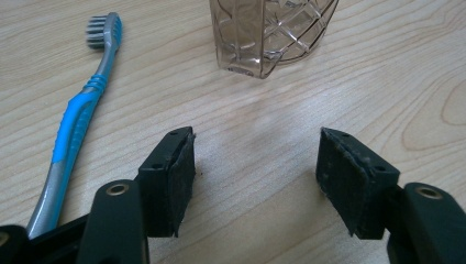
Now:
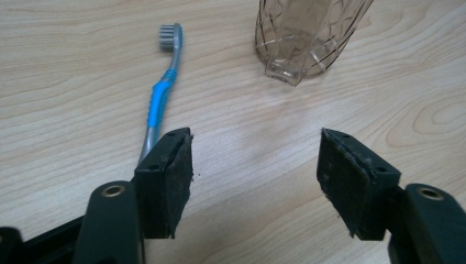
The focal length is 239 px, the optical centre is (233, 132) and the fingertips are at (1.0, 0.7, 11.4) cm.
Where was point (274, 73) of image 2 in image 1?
[232, 64]
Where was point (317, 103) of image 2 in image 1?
[300, 98]
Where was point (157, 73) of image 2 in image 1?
[85, 81]
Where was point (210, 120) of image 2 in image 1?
[149, 139]
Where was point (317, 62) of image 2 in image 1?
[294, 40]
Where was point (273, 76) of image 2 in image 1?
[229, 69]
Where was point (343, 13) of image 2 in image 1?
out of view
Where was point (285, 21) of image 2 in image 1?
out of view
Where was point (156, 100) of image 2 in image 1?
[68, 122]
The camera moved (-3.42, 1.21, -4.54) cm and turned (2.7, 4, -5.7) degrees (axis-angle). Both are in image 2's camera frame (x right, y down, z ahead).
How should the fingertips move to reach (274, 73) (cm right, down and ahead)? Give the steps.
Match in image 1: (232, 64)
Lens distortion: small
Corrected for the turn = (232, 64) rotated by (-2.7, -4, 5.7) degrees = (222, 75)
Parallax in x = 222 - 274 = -52 px
Pixels from centre = 222 - 233 = -11 px
Depth = (focal length × move right - pixels from centre × move ahead) / parallax = (239 × (-3.42) - (-11) × (-4.54)) / (-52) = (-817.38 - 49.94) / (-52) = -867.32 / (-52) = 16.7 cm
Right of the camera = (x - centre x) × depth / focal length = (274 - 233) × 16.7 / 239 = 2.9 cm
Down from the camera = (y - centre y) × depth / focal length = (73 - 132) × 16.7 / 239 = -4.1 cm
Offset = (right, down, depth) - fingertips = (2.9, -4.1, 16.7) - (1.0, 0.7, 11.4) = (1.9, -4.8, 5.3) cm
Would closing now pinch that exact spot? no
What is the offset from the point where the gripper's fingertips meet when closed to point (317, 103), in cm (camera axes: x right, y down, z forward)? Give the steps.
Match in image 1: (300, 98)
Lens distortion: small
Corrected for the turn = (300, 98) rotated by (-2.7, -4, 5.7) degrees = (284, 116)
Parallax in x = 284 - 317 = -33 px
Pixels from centre = 284 - 233 = 51 px
Depth = (focal length × move right - pixels from centre × move ahead) / parallax = (239 × (-3.42) - 51 × (-4.54)) / (-33) = (-817.38 - (-231.54)) / (-33) = -585.84 / (-33) = 17.8 cm
Right of the camera = (x - centre x) × depth / focal length = (317 - 233) × 17.8 / 239 = 6.3 cm
Down from the camera = (y - centre y) × depth / focal length = (103 - 132) × 17.8 / 239 = -2.2 cm
Offset = (right, down, depth) - fingertips = (6.3, -2.2, 17.8) - (1.0, 0.7, 11.4) = (5.3, -2.9, 6.4) cm
Would closing now pinch that exact spot? no
